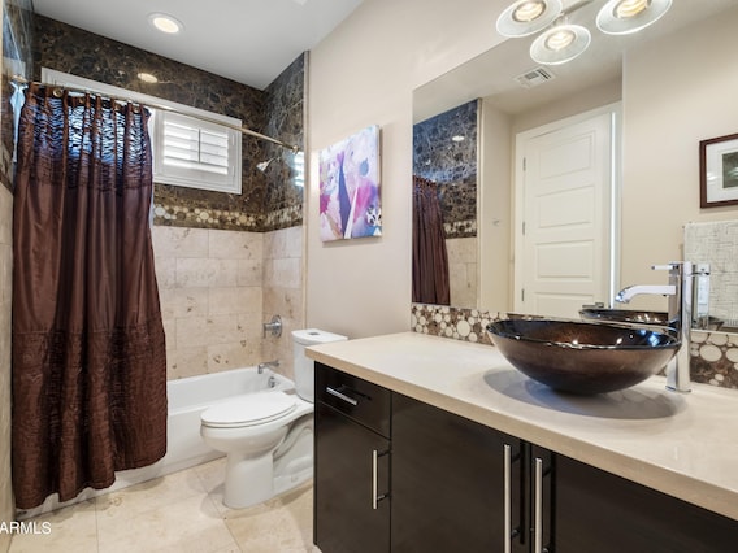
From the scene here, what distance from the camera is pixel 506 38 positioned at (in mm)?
1309

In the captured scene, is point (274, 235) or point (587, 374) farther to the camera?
point (274, 235)

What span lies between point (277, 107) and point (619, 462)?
9.97 feet

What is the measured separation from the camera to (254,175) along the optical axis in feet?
9.85

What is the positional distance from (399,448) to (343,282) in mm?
1205

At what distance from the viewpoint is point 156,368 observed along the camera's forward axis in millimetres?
1978

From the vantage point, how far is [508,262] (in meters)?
1.35

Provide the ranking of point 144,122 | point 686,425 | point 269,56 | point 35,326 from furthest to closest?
1. point 269,56
2. point 144,122
3. point 35,326
4. point 686,425

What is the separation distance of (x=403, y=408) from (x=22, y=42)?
8.14 ft

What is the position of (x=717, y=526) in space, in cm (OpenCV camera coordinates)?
(51, 37, 51)

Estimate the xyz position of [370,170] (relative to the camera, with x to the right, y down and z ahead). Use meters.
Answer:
(0.01, -0.56, 1.86)

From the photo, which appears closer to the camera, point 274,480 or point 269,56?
point 274,480

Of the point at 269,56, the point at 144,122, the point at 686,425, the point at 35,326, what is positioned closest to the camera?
the point at 686,425

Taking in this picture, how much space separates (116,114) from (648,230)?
2.49 metres

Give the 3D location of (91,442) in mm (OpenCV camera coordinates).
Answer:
(-1379, 824, 1770)

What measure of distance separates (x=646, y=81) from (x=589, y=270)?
1.91 ft

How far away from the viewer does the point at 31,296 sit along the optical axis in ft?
5.37

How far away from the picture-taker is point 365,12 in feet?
6.42

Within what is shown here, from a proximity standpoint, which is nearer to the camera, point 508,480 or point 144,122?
point 508,480

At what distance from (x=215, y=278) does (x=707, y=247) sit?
9.29ft

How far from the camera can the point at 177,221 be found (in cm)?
262

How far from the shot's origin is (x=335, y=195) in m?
2.10

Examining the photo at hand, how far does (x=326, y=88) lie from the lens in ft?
7.48
